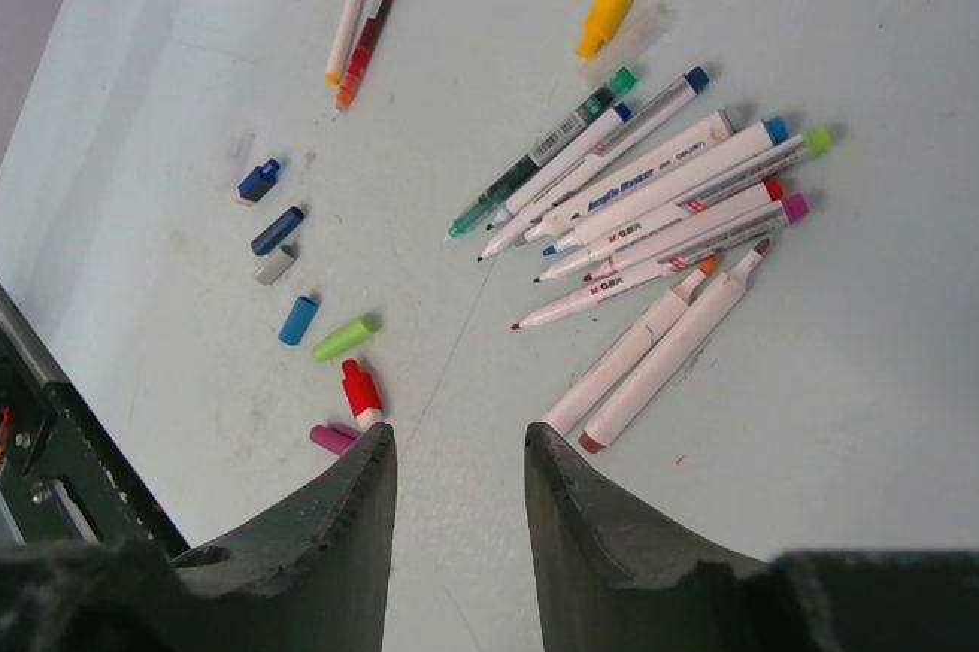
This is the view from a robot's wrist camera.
Q1. Suppose the planner mirrors the frame horizontally. Which side, right or left, holds the grey cap at [278, 260]?
A1. right

Q2. If x were measured rightward from the left edge, which of the grey cap at [278, 260] and the image centre would have the higher x, the object or the centre?
A2. the centre

